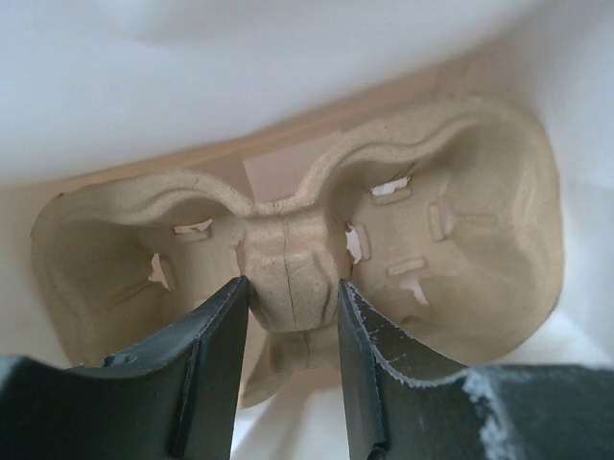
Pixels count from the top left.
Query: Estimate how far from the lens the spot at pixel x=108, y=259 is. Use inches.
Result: 6.0 inches
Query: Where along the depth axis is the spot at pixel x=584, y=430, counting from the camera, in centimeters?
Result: 3.1 centimeters
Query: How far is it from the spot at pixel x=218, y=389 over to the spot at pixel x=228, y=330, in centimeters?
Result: 1.7 centimeters
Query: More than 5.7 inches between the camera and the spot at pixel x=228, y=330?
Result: no
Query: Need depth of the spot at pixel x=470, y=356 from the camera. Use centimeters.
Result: 15.1 centimeters
